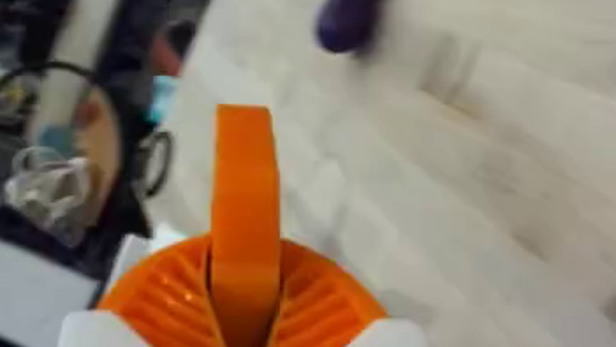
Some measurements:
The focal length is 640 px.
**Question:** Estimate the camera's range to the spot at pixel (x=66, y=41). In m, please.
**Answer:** 2.39 m

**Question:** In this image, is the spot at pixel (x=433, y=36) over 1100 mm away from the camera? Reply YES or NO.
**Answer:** NO

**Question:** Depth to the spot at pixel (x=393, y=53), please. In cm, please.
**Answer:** 54 cm

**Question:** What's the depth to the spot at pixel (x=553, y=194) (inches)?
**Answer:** 15 in

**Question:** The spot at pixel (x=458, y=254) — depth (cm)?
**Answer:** 42 cm

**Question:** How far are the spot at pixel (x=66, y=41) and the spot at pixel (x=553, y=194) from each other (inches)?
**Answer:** 92 in

